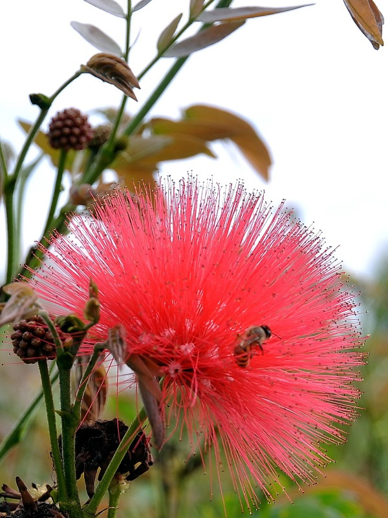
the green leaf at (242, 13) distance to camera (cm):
21.6
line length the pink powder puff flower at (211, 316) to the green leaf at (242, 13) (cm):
7.5
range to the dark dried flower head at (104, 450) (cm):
19.7
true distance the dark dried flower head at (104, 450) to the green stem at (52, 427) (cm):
1.4
